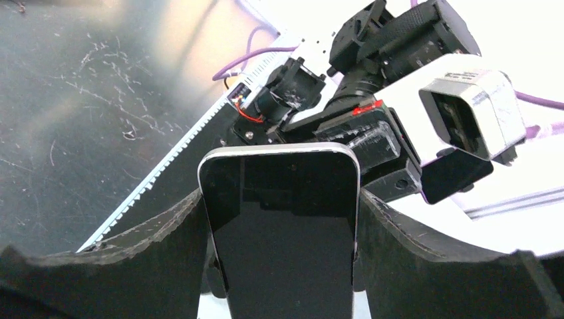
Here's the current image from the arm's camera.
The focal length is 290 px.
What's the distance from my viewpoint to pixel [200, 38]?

It's 569 millimeters away.

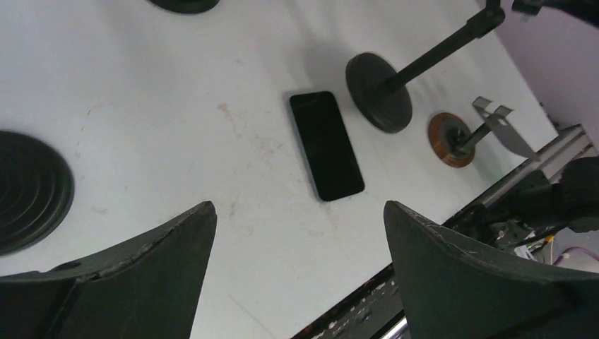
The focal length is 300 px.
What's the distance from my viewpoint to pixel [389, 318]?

It's 366 millimeters away.

